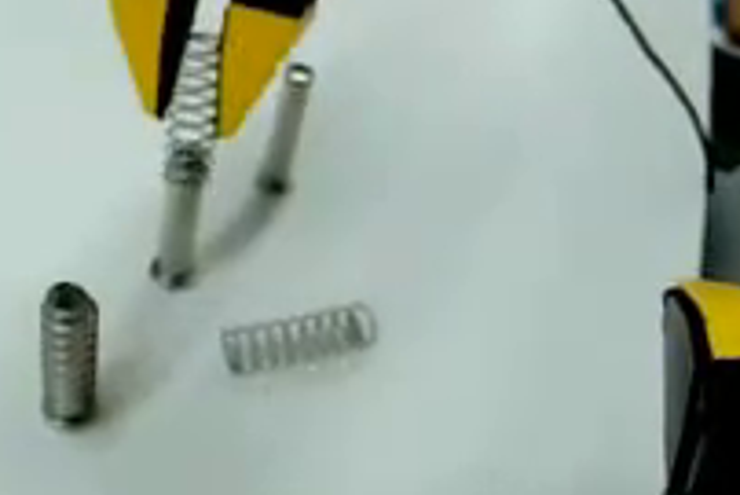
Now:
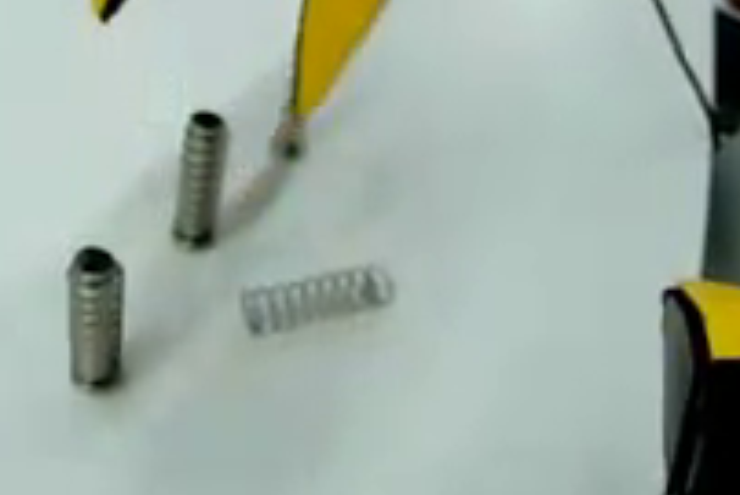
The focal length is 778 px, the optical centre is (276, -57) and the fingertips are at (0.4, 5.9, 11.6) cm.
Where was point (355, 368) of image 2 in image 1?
[339, 404]
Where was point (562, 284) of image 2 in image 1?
[548, 322]
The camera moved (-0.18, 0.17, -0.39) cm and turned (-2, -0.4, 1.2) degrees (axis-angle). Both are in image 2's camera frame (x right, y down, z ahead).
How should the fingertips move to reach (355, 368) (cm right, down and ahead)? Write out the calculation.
Match in image 1: (339, 404)
Lens distortion: too large to triangulate
Estimated depth: about 23.6 cm
Right of the camera: about 2.7 cm
Down from the camera: about 14.4 cm
Offset = (right, down, depth) - fingertips = (2.7, 14.4, 23.6) - (0.4, 5.9, 11.6) = (2.3, 8.5, 12.0) cm
Between the fingers? no
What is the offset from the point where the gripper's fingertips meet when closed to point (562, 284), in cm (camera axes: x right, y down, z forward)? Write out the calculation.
Match in image 1: (548, 322)
Lens distortion: too large to triangulate
Estimated depth: about 28.0 cm
Right of the camera: about 11.6 cm
Down from the camera: about 13.9 cm
Offset = (right, down, depth) - fingertips = (11.6, 13.9, 28.0) - (0.4, 5.9, 11.6) = (11.2, 8.0, 16.4) cm
Between the fingers? no
